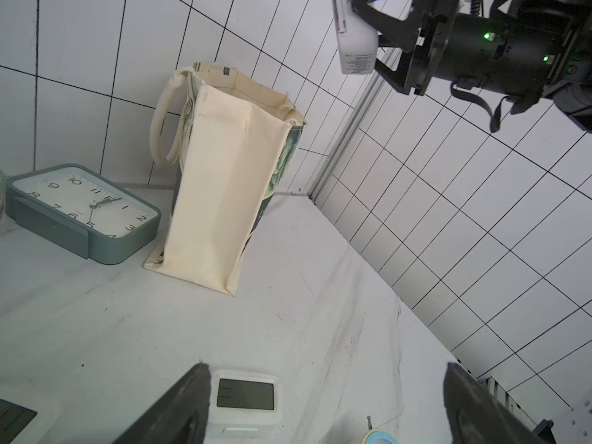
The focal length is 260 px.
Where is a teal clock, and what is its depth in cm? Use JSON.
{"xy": [63, 202], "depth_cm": 32.6}
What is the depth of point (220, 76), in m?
0.447
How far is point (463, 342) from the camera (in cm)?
67.2
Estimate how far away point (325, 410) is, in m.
0.353
